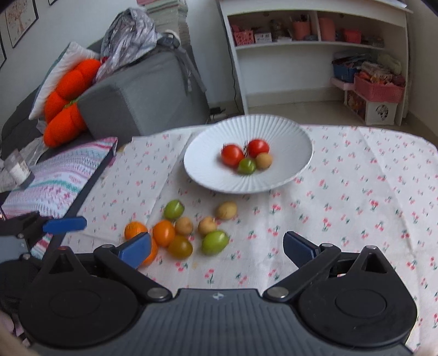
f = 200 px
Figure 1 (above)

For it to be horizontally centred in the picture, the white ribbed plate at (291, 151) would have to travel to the left.
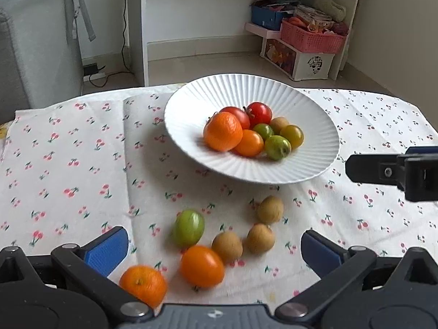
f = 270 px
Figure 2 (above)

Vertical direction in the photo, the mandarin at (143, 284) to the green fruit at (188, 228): up.
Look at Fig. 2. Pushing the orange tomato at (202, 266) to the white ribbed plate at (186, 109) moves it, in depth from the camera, farther
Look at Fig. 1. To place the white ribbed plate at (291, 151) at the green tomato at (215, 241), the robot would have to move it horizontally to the left in the image.
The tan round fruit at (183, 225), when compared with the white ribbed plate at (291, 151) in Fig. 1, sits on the left.
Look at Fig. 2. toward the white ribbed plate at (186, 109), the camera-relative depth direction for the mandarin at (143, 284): farther
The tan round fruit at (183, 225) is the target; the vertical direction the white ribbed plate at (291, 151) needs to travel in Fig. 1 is down.
